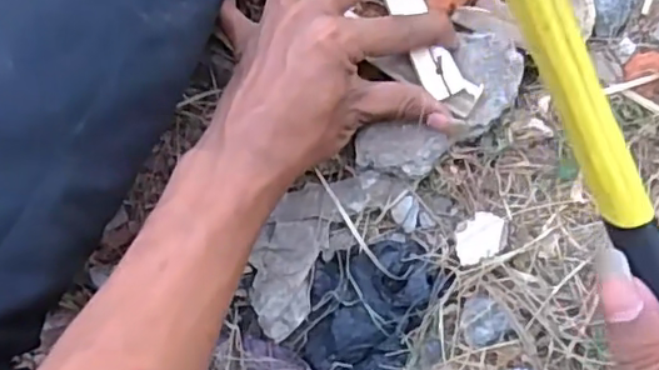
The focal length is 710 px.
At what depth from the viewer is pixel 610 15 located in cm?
39.2

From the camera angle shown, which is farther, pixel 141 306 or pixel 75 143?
pixel 75 143

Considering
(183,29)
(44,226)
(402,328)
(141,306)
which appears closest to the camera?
(141,306)

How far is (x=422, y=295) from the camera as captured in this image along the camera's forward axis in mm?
393

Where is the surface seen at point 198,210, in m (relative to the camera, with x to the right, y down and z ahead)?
(-0.060, 0.012, 0.325)

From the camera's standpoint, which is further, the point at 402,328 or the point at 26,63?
the point at 402,328

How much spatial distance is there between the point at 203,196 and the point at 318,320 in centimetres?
12.6

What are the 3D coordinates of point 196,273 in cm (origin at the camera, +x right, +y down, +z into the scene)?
(-5.8, 3.9, 31.3)

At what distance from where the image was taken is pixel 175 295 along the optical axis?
0.30m

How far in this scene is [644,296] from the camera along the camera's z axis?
0.22m

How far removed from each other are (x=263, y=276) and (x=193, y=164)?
10.3 cm

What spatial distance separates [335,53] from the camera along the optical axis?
349mm

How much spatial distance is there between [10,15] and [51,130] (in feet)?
0.21

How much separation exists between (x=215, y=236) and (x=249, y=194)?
2.8cm

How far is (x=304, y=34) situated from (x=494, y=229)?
14.9 cm

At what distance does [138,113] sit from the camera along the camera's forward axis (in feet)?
1.17

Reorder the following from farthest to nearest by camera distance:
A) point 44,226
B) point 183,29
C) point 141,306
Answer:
point 183,29
point 44,226
point 141,306

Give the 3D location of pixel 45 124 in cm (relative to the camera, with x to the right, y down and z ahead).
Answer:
(-13.3, -2.8, 33.3)

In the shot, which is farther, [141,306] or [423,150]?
[423,150]

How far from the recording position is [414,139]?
39.6 cm

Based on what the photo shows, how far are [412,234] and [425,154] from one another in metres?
0.05

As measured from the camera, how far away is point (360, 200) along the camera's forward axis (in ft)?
1.35

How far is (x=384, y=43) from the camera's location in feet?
1.20
